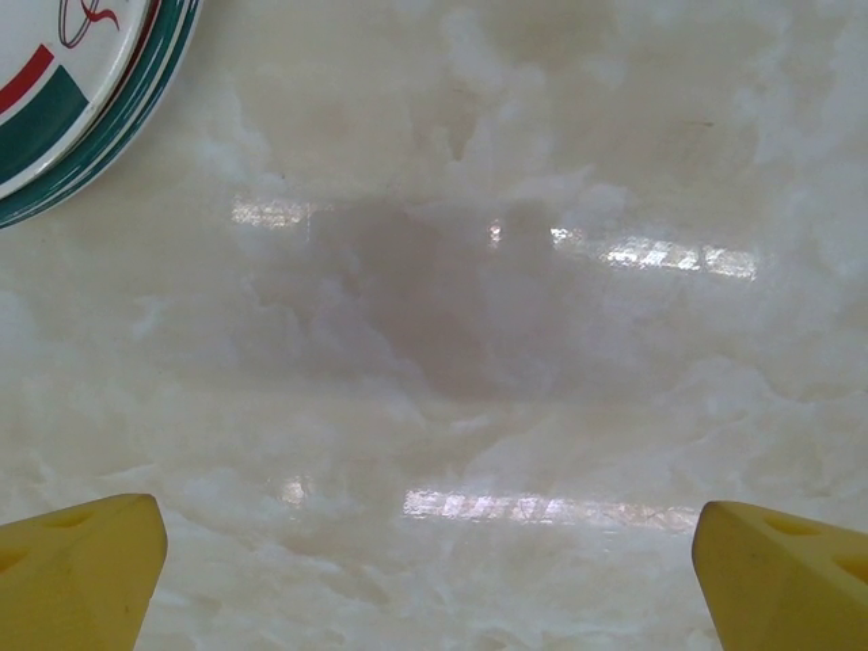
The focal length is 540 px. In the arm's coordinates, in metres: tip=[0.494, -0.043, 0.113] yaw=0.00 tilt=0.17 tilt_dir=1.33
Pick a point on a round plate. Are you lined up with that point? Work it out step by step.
Round plate: pixel (64, 48)
Going straight down, the gripper lands at: (417, 351)
Gap right in the picture ≈ -0.086 m
Gap up in the picture ≈ 0.088 m
Picture right, in the arm's axes = (cos(yaw), sin(yaw)) = (cos(0.00), sin(0.00)) = (1.000, 0.000)
Picture up, in the arm's axes = (-sin(yaw), cos(yaw)) = (0.000, 1.000)
Move = gap right · picture right + gap up · picture up = -0.086 · (1.000, 0.000) + 0.088 · (0.000, 1.000) = (-0.086, 0.088) m
Goal = tip + move = (0.494, -0.043) + (-0.086, 0.088) = (0.408, 0.045) m
Distance to move = √((-0.086)² + 0.088²) = 0.123 m
Lined up (within 0.02 m)? 0.123 ≥ 0.02, so no
